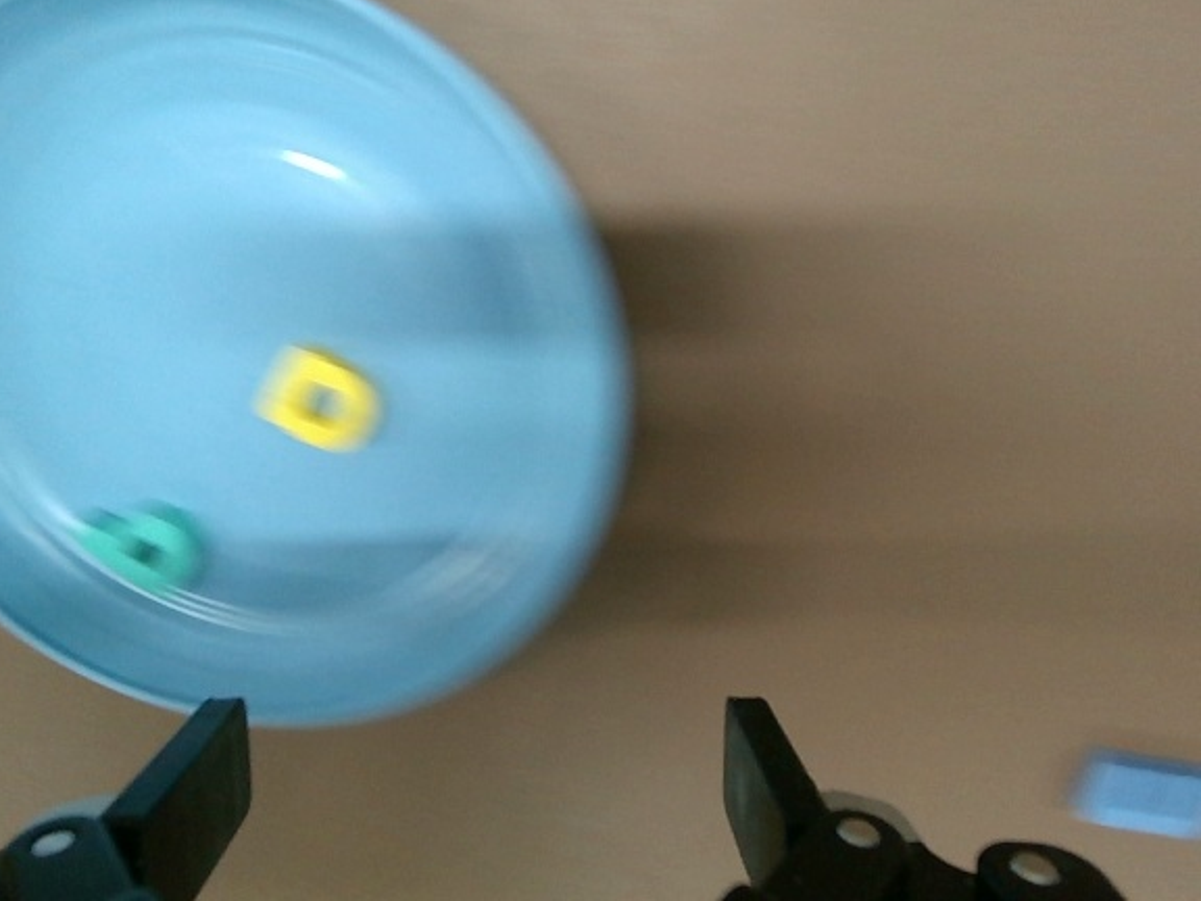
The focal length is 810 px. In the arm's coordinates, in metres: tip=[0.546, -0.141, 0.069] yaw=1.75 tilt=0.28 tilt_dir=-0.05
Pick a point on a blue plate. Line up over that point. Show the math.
Blue plate: pixel (249, 353)
Where the gripper would land: (513, 575)
Error right in the image: about -0.070 m
Error up in the image: about 0.056 m
Image right, in the arm's axes = (cos(yaw), sin(yaw)) = (cos(1.75), sin(1.75)) = (-0.178, 0.984)
Image up, in the arm's axes = (-sin(yaw), cos(yaw)) = (-0.984, -0.178)
Move = error right * image right + error up * image up = -0.070 * (-0.178, 0.984) + 0.056 * (-0.984, -0.178) = (-0.043, -0.079) m
New position = tip + move = (0.546, -0.141) + (-0.043, -0.079) = (0.503, -0.220) m
Distance to move = sqrt((-0.043)^2 + (-0.079)^2) = 0.090 m
Already lined up (within 0.02 m)? 0.090 >= 0.02, so no
